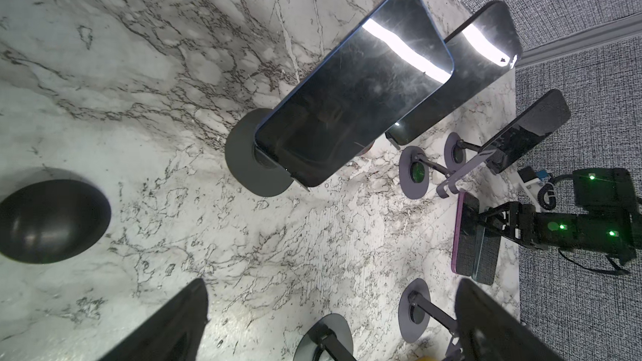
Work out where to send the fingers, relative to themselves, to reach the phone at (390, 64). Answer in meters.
0.042 m to the right; 0.060 m up; 0.109 m forward

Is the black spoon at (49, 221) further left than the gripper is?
Yes

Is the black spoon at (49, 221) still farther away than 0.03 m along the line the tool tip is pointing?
Yes

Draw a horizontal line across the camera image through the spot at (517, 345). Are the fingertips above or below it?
Above

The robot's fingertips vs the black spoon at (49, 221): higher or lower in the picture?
Lower

